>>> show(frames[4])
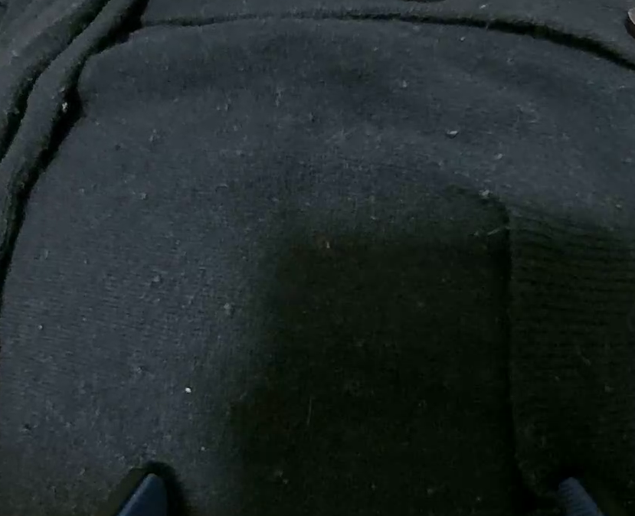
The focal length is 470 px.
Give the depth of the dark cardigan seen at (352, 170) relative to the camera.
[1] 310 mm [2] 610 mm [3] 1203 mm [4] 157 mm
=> [4] 157 mm
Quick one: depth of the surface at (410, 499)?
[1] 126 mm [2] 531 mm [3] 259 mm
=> [1] 126 mm
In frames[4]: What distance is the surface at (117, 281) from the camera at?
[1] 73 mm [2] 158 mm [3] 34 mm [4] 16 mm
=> [2] 158 mm
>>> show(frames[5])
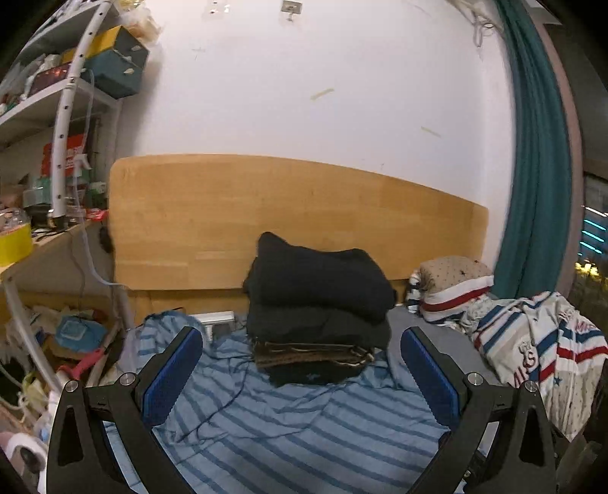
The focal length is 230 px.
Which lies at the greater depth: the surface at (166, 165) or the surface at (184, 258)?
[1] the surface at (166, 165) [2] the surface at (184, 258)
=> [2] the surface at (184, 258)
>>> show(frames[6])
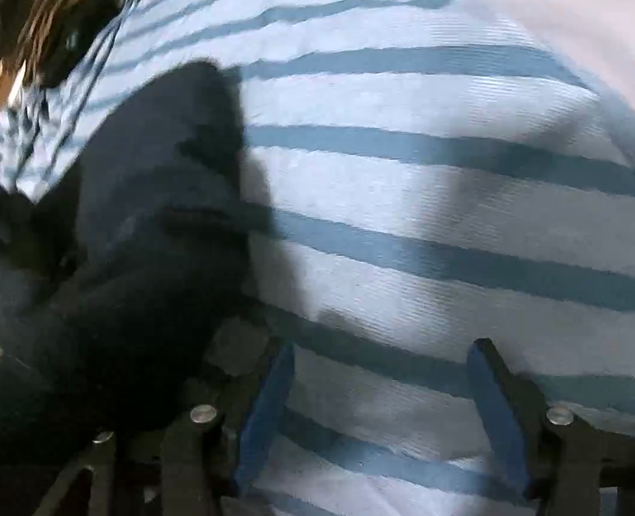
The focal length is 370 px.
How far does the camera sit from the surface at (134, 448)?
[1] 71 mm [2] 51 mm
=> [1] 71 mm
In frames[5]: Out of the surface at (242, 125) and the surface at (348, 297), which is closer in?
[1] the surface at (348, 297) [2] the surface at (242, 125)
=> [1] the surface at (348, 297)
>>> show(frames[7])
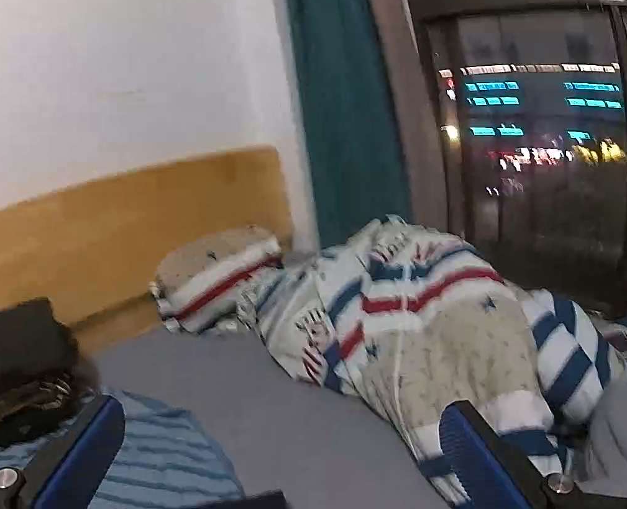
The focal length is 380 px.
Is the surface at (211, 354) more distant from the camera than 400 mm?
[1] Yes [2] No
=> [1] Yes
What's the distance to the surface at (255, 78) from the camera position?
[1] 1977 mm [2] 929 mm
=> [2] 929 mm
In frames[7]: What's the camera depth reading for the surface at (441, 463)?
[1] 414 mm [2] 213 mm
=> [1] 414 mm
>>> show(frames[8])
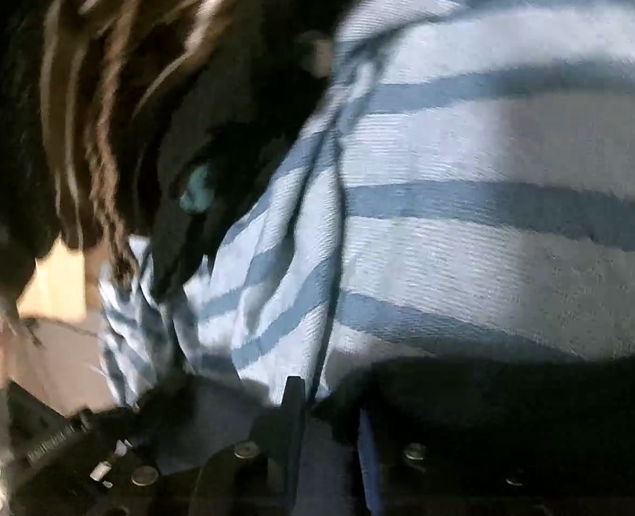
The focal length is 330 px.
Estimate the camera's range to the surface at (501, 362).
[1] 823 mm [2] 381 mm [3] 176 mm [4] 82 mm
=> [4] 82 mm
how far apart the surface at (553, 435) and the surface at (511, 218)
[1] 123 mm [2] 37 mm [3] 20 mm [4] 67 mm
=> [4] 67 mm
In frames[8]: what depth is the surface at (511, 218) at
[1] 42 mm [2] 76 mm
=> [2] 76 mm
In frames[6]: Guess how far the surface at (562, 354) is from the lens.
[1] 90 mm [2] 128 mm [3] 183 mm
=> [1] 90 mm
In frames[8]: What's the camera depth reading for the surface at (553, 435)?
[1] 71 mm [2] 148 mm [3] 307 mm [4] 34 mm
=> [1] 71 mm
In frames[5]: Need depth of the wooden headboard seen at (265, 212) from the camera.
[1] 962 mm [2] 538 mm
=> [2] 538 mm
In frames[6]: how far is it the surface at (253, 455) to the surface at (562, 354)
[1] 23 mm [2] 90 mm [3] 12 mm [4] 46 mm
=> [2] 90 mm
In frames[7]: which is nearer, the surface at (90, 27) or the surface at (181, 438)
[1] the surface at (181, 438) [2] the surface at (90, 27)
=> [1] the surface at (181, 438)
